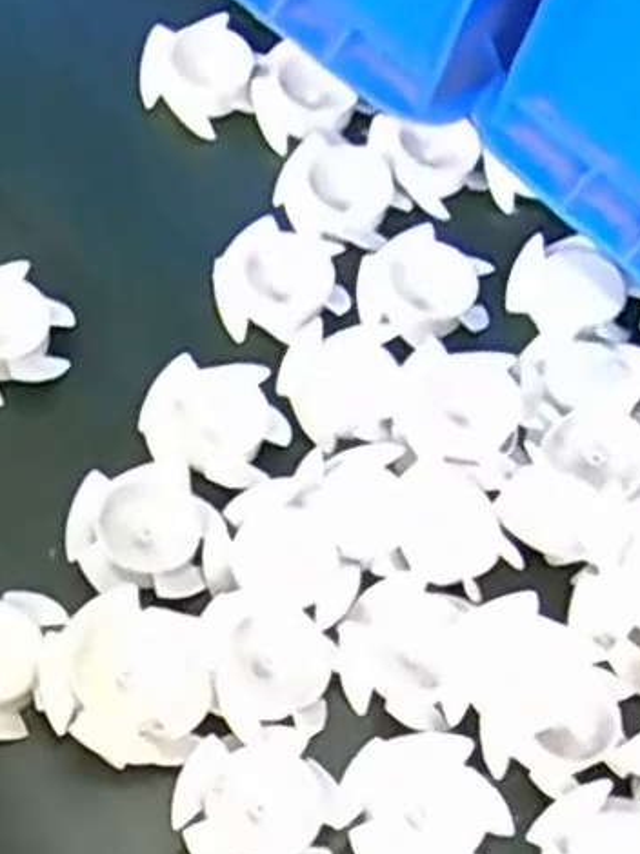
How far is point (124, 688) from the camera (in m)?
0.280
